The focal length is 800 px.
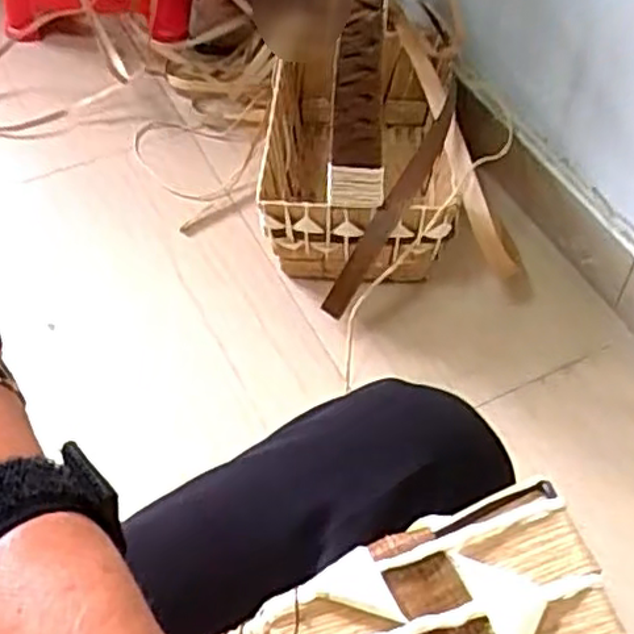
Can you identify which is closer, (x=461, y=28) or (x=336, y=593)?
(x=336, y=593)

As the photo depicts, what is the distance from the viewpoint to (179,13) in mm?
1227

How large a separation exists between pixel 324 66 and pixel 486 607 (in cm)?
91.6

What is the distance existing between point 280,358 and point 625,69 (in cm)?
54.2

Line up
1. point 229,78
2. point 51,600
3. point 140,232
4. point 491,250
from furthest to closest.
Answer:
point 229,78 → point 140,232 → point 491,250 → point 51,600

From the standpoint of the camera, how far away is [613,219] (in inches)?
36.91

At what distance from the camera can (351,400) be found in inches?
16.40

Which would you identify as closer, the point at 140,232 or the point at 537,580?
the point at 537,580

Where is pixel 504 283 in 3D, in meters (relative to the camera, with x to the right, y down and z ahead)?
(0.234, -0.042, 1.005)

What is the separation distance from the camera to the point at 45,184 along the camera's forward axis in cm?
116.9

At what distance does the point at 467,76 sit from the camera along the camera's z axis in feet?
3.557

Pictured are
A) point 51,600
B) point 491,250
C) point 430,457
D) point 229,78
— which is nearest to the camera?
point 51,600

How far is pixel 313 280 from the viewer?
3.392 ft

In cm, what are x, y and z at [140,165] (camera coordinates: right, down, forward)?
(-25.3, -21.7, 115.3)

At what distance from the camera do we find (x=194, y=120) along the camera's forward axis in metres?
1.222

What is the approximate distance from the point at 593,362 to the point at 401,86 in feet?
1.563

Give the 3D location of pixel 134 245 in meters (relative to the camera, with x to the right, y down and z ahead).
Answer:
(-0.251, -0.098, 1.104)

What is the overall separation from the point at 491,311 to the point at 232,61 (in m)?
0.586

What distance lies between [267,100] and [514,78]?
36.1 centimetres

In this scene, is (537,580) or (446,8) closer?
(537,580)

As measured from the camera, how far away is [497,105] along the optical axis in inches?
42.12

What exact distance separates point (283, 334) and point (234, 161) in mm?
314

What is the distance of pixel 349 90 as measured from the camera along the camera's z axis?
75.1 cm
